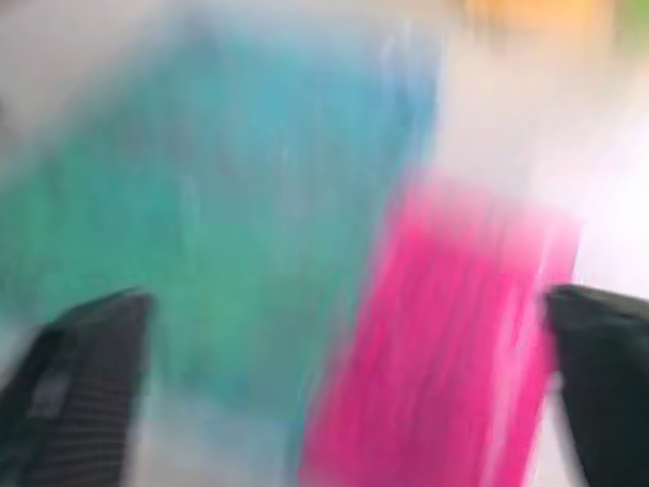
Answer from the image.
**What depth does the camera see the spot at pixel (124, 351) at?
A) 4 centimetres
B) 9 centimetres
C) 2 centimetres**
B

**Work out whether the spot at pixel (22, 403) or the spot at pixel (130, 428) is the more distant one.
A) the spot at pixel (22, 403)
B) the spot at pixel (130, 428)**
B

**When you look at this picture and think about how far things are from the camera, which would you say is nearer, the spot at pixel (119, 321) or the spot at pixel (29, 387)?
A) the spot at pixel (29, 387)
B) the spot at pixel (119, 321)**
A

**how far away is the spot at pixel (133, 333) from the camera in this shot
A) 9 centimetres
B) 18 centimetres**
A

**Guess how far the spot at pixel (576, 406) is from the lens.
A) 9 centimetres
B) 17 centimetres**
A

